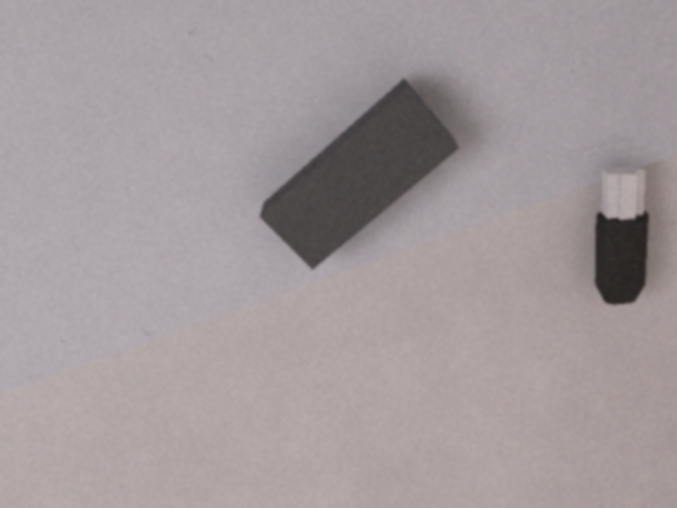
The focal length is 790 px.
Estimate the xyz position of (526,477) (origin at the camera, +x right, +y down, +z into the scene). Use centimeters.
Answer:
(7.5, 8.9, 30.8)

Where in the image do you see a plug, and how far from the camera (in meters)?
(622,235), 0.256 meters

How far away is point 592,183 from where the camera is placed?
10.32 inches

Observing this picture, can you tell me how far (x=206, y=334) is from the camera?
0.934 feet

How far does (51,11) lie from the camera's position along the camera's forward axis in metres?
0.24

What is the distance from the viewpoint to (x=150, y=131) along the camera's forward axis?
0.26m

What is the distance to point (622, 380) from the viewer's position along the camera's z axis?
0.29 meters

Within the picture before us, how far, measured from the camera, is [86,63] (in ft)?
0.82

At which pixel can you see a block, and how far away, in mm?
(359, 174), 247 mm

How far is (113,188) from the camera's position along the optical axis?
0.866ft

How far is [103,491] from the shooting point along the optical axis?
0.31m
